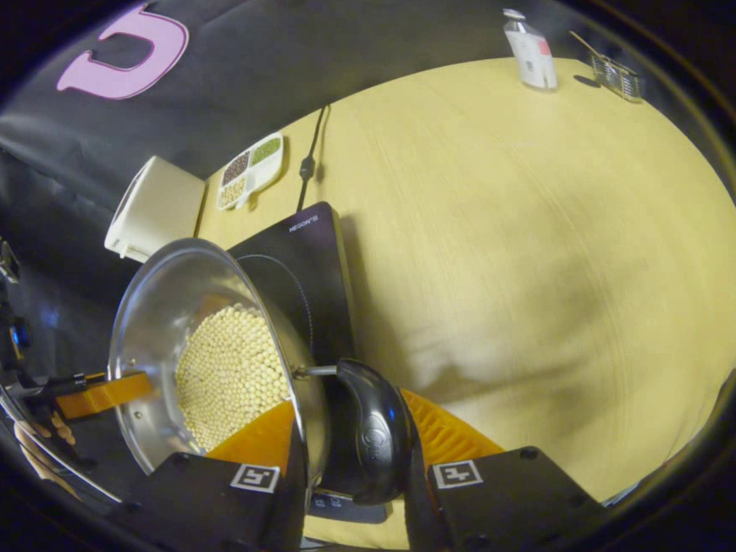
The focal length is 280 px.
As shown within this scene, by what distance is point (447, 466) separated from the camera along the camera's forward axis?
6.2cm

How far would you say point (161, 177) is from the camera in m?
0.394

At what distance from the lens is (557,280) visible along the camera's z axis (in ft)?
0.651

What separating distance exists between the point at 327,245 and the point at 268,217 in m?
0.193

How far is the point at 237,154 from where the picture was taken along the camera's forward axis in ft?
1.747

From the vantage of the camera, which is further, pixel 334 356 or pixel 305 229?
pixel 305 229

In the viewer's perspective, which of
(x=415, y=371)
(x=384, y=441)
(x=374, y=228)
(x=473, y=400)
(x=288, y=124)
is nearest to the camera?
(x=384, y=441)

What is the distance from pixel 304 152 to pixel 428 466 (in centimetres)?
48.8

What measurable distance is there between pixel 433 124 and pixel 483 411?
1.299 feet

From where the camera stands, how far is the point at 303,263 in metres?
0.250

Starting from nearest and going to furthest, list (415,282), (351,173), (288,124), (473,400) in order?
1. (473,400)
2. (415,282)
3. (351,173)
4. (288,124)

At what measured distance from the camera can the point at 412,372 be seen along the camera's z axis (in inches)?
9.00

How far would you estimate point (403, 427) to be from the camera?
9.0 centimetres

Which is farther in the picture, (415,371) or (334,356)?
(415,371)

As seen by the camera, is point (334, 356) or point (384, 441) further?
point (334, 356)

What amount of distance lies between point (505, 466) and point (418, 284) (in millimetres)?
209

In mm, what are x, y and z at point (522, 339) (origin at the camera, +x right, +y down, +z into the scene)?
(131, 59, 199)

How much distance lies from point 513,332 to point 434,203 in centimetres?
16.9

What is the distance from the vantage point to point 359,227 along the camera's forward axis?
1.024 ft

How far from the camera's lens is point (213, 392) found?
0.195 meters

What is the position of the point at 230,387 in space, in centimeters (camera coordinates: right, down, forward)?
(-11.3, 10.5, 18.8)

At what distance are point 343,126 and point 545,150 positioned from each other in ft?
1.072

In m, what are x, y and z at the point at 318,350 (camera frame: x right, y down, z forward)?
(-0.040, 0.068, 0.211)
